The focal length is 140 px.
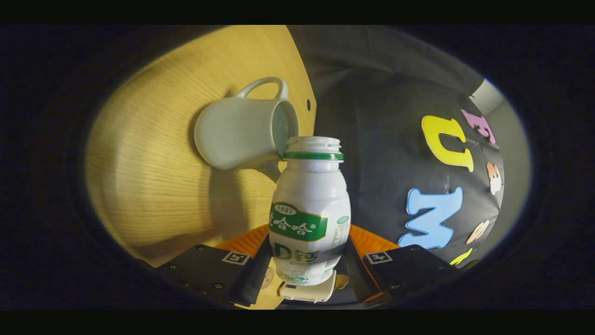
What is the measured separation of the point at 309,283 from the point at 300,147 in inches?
5.38

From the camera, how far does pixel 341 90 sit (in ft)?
1.595

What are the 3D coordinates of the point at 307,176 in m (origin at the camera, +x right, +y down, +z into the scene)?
(0.006, -0.002, 0.084)

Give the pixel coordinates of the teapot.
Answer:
(244, 132)

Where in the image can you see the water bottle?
[310,209]

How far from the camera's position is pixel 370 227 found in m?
0.443

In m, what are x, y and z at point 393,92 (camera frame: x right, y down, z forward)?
(0.456, -0.466, 0.392)

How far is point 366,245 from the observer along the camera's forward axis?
0.088 meters

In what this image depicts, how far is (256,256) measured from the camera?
8.1 cm

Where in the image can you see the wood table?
[153,186]

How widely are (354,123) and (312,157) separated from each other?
1.867 ft

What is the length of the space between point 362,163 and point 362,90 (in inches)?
15.79

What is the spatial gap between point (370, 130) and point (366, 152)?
4.76 inches

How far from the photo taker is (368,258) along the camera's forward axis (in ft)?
0.218

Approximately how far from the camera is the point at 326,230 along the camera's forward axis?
3.30 inches

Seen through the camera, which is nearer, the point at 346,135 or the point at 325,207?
the point at 325,207

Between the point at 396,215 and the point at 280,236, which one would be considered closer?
the point at 280,236

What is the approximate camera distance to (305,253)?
0.279 ft

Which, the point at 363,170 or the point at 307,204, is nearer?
the point at 307,204

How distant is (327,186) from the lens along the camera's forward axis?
0.277ft
